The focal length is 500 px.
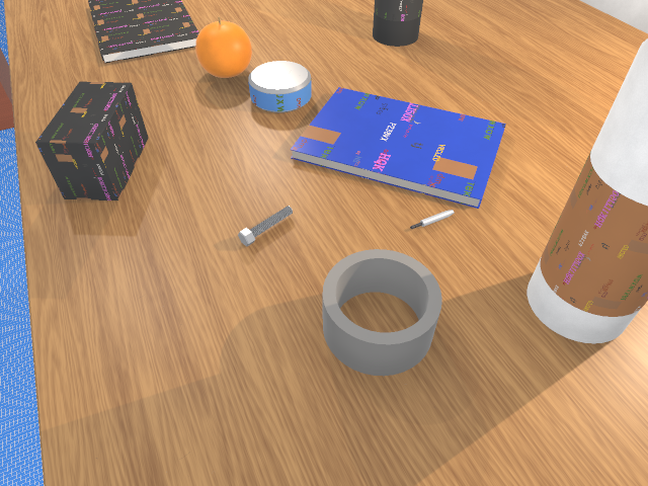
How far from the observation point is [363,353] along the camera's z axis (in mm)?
394

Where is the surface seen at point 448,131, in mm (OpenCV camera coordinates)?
(154, -139, 628)

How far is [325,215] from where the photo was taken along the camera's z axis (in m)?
0.55

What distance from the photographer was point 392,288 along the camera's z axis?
0.46 metres

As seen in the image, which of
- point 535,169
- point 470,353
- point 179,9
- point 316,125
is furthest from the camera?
point 179,9

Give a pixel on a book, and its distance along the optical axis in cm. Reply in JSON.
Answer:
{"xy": [403, 145], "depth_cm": 60.8}

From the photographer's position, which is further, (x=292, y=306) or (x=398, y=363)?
(x=292, y=306)

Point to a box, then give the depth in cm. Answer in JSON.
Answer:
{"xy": [94, 141], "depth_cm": 50.6}

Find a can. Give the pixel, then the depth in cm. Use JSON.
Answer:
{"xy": [279, 86], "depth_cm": 66.0}

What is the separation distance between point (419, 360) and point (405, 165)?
247 mm

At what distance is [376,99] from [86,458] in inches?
20.73

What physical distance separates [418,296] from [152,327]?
0.776ft

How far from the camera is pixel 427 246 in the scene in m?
0.51

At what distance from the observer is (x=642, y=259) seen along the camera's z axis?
1.166 ft

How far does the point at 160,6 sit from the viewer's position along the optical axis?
0.89m

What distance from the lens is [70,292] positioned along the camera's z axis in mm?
474

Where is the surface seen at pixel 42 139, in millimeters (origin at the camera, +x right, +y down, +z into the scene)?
(-284, -105, 509)

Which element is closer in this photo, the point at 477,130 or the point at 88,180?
the point at 88,180

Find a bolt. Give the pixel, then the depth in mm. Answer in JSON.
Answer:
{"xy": [260, 228], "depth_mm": 516}

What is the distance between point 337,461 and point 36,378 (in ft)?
0.83

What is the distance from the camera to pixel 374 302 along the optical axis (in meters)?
0.47
